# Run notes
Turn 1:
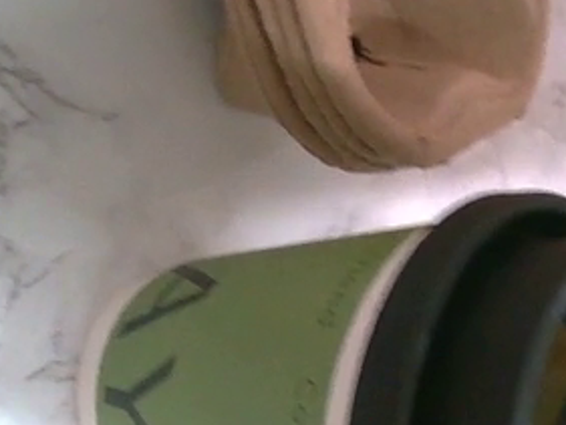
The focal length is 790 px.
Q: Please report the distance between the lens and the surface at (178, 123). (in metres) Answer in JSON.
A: {"estimate_m": 0.218}
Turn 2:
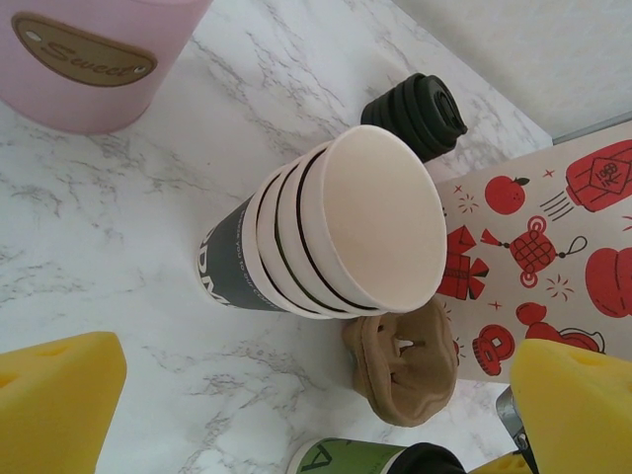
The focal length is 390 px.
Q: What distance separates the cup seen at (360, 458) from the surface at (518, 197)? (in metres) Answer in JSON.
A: {"estimate_m": 0.262}
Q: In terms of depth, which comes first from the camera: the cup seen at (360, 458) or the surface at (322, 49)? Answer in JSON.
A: {"estimate": "cup seen at (360, 458)"}
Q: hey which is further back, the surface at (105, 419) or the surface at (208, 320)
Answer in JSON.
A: {"estimate": "surface at (208, 320)"}
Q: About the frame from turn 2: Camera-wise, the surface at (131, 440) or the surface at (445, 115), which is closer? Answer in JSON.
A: {"estimate": "surface at (131, 440)"}
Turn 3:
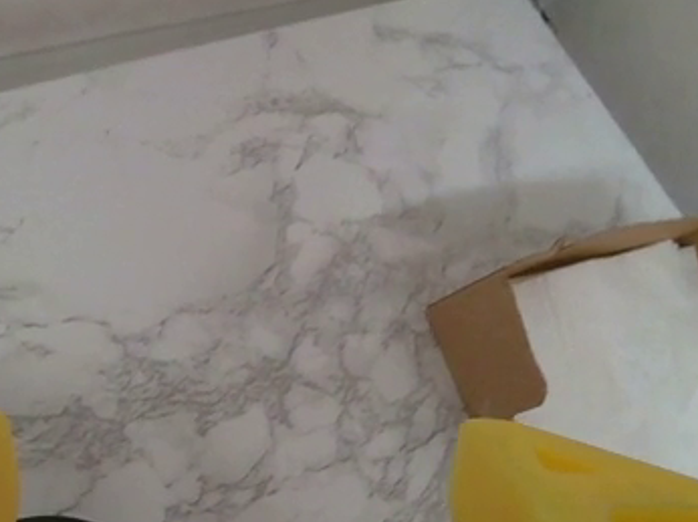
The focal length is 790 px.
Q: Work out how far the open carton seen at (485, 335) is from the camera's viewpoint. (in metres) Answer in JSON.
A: {"estimate_m": 0.387}
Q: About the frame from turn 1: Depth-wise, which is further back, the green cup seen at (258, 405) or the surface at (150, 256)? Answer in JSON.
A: {"estimate": "surface at (150, 256)"}
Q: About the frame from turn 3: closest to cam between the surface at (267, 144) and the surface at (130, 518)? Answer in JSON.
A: {"estimate": "surface at (130, 518)"}
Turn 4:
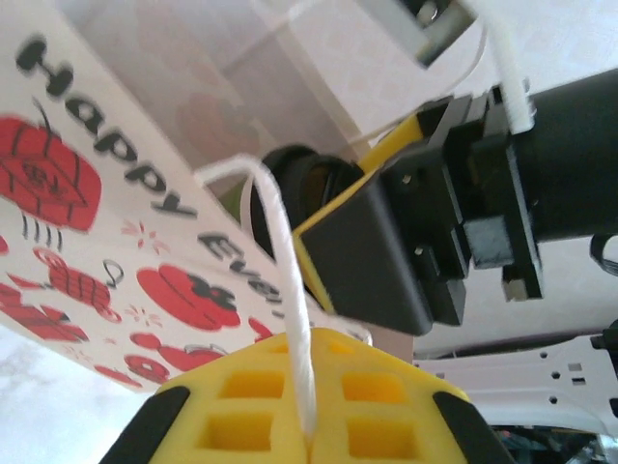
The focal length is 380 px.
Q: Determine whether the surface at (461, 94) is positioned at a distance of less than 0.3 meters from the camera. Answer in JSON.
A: {"estimate": false}
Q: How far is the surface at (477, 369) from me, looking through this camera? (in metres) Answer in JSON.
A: {"estimate_m": 0.333}
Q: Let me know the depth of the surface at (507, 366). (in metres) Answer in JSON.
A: {"estimate_m": 0.316}
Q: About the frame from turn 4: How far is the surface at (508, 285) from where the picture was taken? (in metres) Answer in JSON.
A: {"estimate_m": 0.126}
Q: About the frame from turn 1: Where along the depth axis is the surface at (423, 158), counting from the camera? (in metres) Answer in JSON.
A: {"estimate_m": 0.189}
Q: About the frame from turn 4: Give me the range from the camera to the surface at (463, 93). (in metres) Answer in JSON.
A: {"estimate_m": 0.509}
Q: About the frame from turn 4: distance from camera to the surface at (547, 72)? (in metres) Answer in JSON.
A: {"estimate_m": 0.458}
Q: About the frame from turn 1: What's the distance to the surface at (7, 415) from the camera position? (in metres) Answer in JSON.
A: {"estimate_m": 0.181}
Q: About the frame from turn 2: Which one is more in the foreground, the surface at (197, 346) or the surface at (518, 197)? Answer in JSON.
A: {"estimate": "surface at (197, 346)"}
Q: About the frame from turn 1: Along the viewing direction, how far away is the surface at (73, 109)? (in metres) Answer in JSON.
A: {"estimate_m": 0.197}
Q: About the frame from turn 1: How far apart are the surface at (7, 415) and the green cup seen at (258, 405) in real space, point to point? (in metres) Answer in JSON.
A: {"estimate_m": 0.080}
